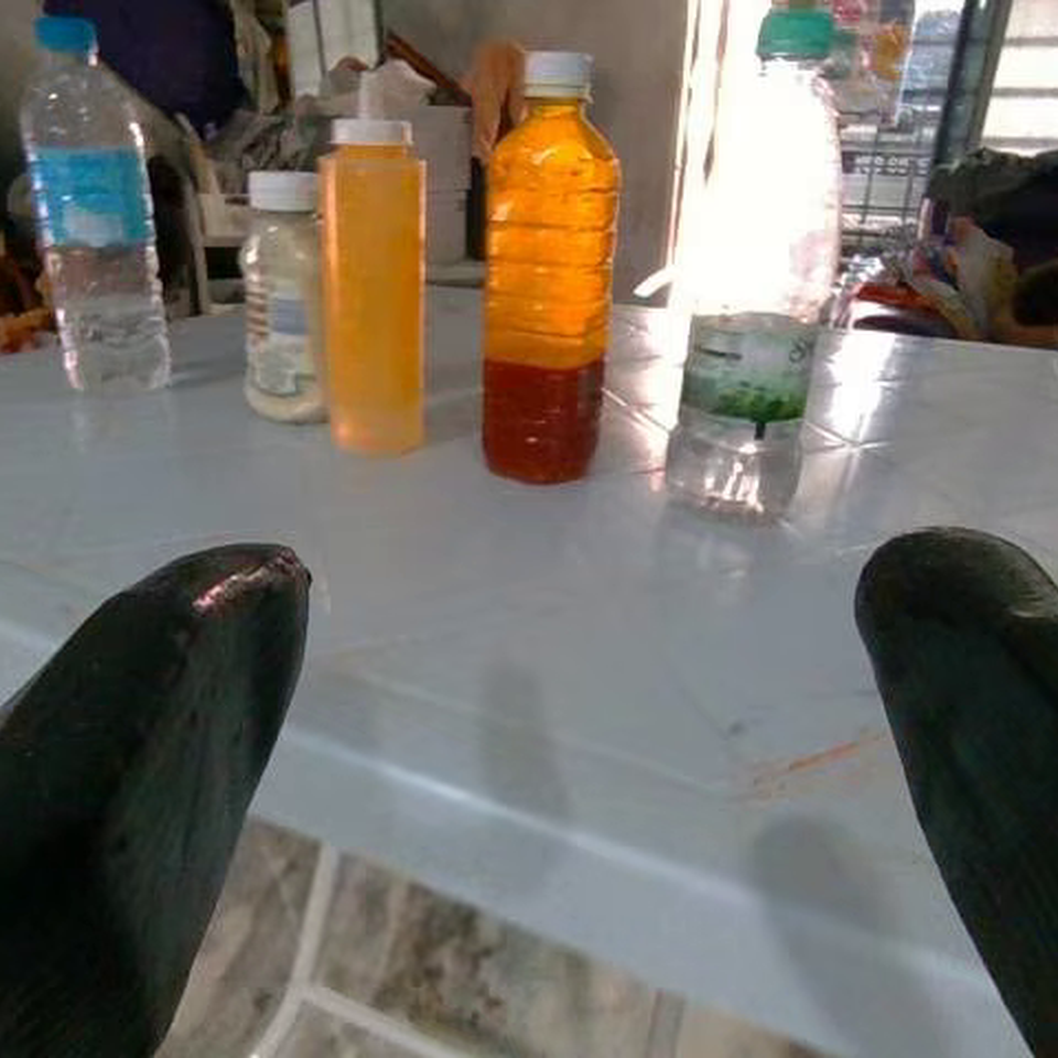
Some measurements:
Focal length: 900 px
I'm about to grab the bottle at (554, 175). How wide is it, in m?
Something like 0.059 m.

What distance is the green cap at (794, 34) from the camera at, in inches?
The green cap at (794, 34) sits about 13.8 in away.

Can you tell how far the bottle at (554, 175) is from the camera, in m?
The bottle at (554, 175) sits about 0.405 m away.

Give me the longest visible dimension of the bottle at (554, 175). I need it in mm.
That's around 197 mm.

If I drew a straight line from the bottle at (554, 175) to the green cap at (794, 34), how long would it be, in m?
I get 0.112 m.

